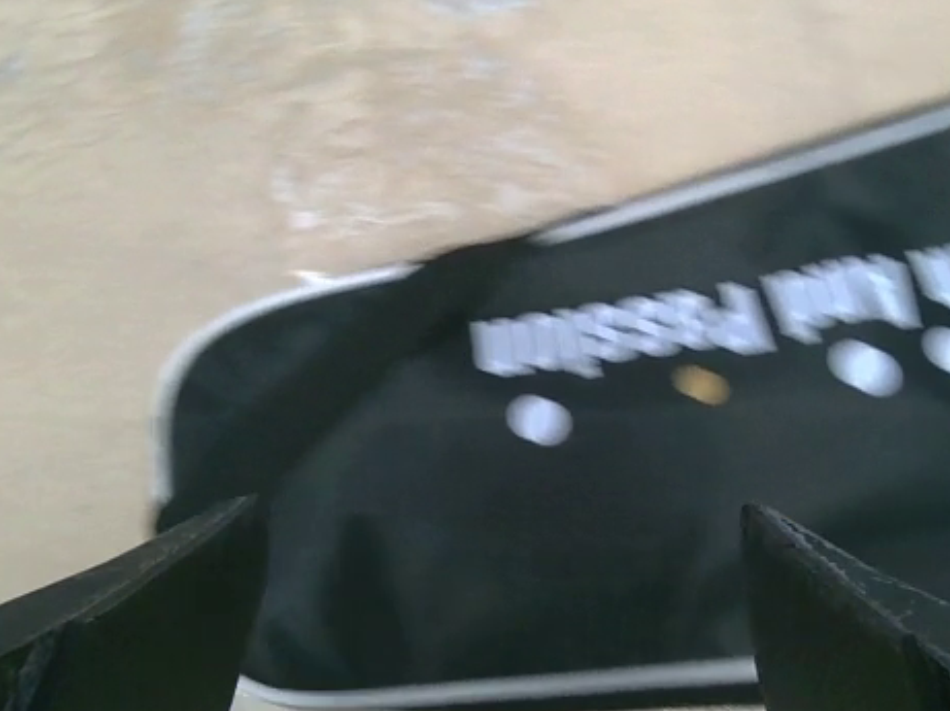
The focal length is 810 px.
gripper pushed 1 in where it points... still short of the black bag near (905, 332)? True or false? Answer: true
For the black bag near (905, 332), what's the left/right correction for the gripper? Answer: right by 101 mm
